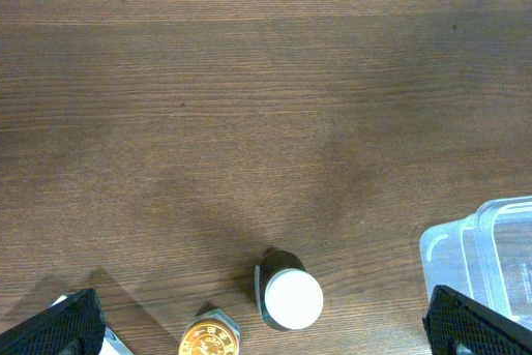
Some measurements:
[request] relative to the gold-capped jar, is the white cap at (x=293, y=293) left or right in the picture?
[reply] right
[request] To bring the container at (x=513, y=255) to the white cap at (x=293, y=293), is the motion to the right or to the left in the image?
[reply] left
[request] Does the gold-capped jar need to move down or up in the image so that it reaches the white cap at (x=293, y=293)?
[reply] up
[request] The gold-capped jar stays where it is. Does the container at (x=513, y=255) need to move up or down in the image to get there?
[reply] down
